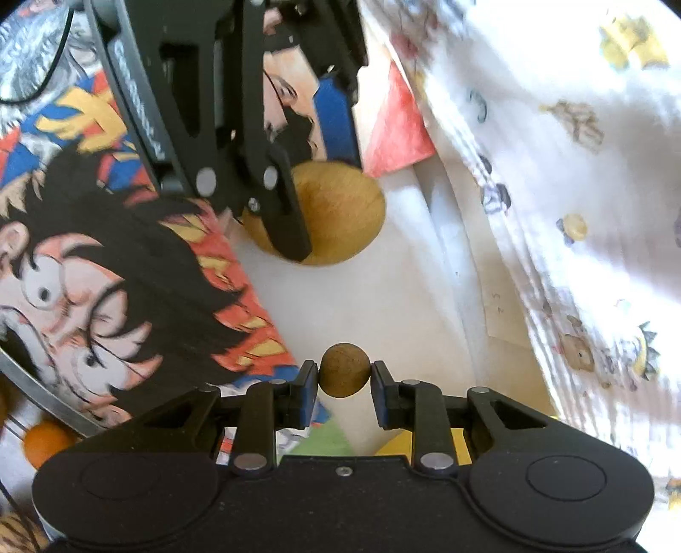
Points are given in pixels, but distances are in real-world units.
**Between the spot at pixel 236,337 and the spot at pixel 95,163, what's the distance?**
0.141 m

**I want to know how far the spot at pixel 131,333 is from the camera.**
0.154 m

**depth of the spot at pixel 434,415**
0.076 m

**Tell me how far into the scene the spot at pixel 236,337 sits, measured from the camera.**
0.188 m

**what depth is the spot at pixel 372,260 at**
0.233 m

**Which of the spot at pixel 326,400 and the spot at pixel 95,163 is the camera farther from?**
the spot at pixel 326,400

